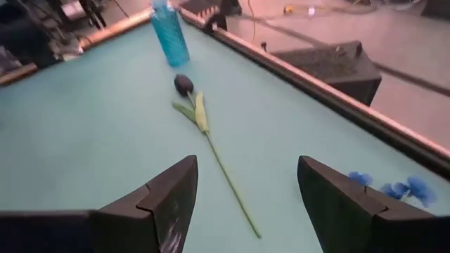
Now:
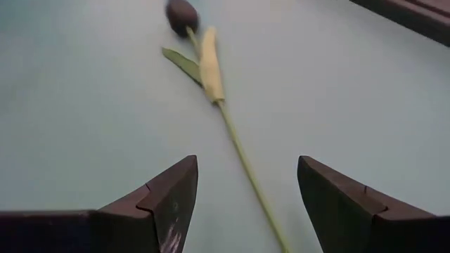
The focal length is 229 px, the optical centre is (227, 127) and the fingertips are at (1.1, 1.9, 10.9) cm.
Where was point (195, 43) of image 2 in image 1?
[192, 100]
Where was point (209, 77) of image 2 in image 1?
[200, 118]
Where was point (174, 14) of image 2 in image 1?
[179, 84]
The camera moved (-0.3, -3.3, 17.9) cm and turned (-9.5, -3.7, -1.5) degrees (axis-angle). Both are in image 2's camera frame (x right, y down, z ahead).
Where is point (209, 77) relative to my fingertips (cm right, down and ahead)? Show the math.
Match in image 1: (200, 118)
Lens distortion: small
With the camera's turn undone = (200, 118) rotated by (9.5, 3.7, 1.5) degrees = (215, 79)
Parallax in x = 215 - 209 = 6 px, too small to triangulate
Depth by eye ≈ 21.6 cm
Right of the camera = (x - centre x) · depth / focal length = (209 - 227) · 21.6 / 229 = -1.7 cm
Down from the camera = (y - centre y) · depth / focal length = (77 - 127) · 21.6 / 229 = -4.7 cm
From the fingertips = (right, down, depth) - fingertips = (-1.7, -4.7, 21.6) - (1.1, 1.9, 10.9) = (-2.8, -6.6, 10.7) cm
Would the fingertips close on that exact spot? no
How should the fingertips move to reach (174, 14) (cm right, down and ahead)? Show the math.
Match in image 1: (179, 84)
Lens distortion: small
With the camera's turn undone = (179, 84) rotated by (9.5, 3.7, 1.5) degrees = (194, 43)
Parallax in y = 43 - 14 = 29 px
Pixels from centre = 43 - 127 = -84 px
Depth = (focal length · move down - pixels from centre · move ahead) / parallax = (229 · (-3.3) - (-84) · 17.9) / 29 = (-755.7 - (-1503.6)) / 29 = 747.9 / 29 = 25.8 cm
Right of the camera = (x - centre x) · depth / focal length = (174 - 227) · 25.8 / 229 = -6.0 cm
Down from the camera = (y - centre y) · depth / focal length = (14 - 127) · 25.8 / 229 = -12.7 cm
From the fingertips = (right, down, depth) - fingertips = (-6.0, -12.7, 25.8) - (1.1, 1.9, 10.9) = (-7.1, -14.6, 14.9) cm
Would the fingertips close on that exact spot? no
